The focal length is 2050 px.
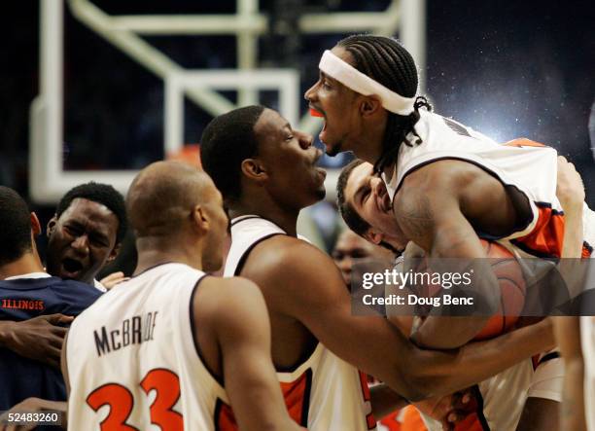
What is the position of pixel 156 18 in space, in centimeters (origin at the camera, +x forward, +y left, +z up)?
(1520, 105, 146)

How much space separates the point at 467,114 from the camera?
27.0 ft

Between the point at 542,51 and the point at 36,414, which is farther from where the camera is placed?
the point at 542,51

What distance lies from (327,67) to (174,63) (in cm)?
899

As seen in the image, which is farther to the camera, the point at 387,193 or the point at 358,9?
the point at 358,9

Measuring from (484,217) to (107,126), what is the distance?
32.0 ft

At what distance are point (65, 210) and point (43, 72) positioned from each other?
282 inches

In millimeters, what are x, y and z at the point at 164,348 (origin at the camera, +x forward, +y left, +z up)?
(5277, 341, -343)

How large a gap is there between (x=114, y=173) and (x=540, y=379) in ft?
28.5

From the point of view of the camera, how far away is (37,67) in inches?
655

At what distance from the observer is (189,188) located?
5.66m

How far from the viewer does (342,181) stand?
7652mm

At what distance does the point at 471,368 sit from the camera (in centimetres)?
591

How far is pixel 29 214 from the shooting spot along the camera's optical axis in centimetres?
751

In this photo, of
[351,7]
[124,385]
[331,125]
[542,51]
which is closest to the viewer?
[124,385]

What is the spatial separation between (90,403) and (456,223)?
3.65 ft

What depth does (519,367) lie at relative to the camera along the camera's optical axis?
655cm

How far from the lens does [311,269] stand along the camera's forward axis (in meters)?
6.00

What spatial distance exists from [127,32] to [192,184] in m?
9.81

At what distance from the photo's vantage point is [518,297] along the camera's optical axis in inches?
240

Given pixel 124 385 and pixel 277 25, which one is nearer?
pixel 124 385

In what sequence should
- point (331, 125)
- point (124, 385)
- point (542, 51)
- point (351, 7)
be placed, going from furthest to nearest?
point (351, 7) → point (542, 51) → point (331, 125) → point (124, 385)

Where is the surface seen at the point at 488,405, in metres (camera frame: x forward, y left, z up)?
(6.64, -0.62, -0.61)
